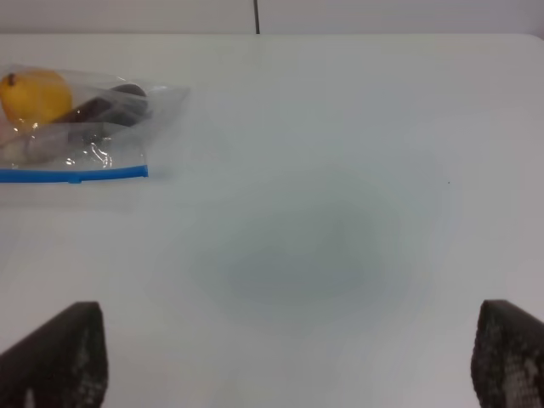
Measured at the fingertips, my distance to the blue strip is 0.41 m.
